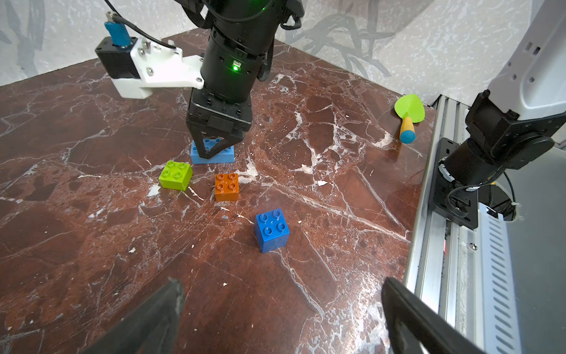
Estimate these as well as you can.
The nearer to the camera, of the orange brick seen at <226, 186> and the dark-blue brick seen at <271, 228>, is the dark-blue brick.
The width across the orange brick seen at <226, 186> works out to 3.2cm.
